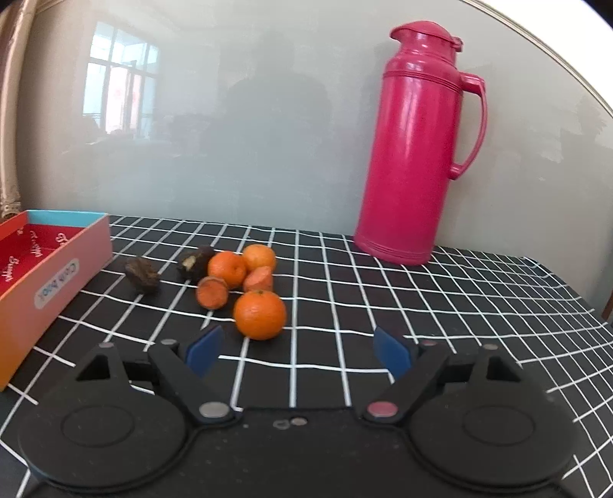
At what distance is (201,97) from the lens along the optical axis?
40.9cm

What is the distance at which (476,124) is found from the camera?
429mm

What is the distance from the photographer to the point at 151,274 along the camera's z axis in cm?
25.6

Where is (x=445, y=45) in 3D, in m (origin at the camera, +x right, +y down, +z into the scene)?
(0.212, -0.313, 0.287)

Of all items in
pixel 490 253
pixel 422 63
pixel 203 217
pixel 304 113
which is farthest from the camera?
pixel 490 253

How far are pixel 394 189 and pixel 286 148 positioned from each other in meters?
0.193

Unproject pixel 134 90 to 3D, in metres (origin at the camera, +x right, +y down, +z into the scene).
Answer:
(-0.303, -0.311, 0.390)

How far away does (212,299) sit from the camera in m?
0.245

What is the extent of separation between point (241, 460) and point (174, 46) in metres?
0.566

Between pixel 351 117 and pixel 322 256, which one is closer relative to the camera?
pixel 322 256

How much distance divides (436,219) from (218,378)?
366 mm

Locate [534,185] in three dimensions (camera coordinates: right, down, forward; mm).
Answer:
(539, -174, 475)

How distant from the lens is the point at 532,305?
331 mm

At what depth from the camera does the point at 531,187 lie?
47.8cm

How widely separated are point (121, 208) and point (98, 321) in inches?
14.14

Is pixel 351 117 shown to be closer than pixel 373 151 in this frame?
No

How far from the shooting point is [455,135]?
1.118ft

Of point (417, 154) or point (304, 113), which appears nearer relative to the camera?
point (417, 154)

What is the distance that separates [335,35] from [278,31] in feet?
0.311

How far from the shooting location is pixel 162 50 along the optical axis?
14.29 inches

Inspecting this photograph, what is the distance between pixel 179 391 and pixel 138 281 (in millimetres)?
220

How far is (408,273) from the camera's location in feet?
1.241

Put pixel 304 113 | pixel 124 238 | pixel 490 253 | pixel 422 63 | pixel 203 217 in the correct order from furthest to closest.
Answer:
pixel 490 253, pixel 203 217, pixel 304 113, pixel 124 238, pixel 422 63
